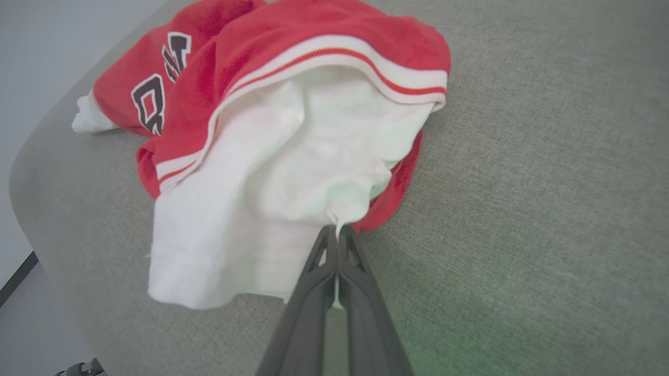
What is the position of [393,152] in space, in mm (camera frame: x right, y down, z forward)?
(26, -15, 114)

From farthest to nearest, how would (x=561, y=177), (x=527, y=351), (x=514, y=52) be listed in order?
(x=514, y=52), (x=561, y=177), (x=527, y=351)

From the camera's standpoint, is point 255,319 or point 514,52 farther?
point 514,52

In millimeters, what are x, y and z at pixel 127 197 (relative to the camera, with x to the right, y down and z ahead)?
(-169, 8, 208)

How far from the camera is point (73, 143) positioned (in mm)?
272

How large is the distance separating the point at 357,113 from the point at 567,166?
0.372ft

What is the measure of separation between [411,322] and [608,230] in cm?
10.0

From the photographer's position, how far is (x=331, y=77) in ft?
0.358

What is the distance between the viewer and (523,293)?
113 millimetres

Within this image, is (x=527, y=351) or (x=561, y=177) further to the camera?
(x=561, y=177)

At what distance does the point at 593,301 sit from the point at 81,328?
0.988 ft

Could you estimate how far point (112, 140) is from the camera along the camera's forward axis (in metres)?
0.249

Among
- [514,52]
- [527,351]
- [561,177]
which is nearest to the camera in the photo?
[527,351]

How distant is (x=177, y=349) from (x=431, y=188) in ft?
0.557

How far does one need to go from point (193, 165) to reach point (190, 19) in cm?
8.4

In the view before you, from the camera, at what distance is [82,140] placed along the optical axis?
269 mm

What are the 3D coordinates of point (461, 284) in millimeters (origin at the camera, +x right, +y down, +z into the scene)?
(59, 46, 120)

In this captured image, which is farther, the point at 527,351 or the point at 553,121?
the point at 553,121

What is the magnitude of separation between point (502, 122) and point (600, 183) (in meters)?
0.056

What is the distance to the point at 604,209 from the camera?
118 millimetres

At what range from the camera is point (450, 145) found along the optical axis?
152mm

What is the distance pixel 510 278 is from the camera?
4.58 inches

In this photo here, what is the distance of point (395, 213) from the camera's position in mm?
142
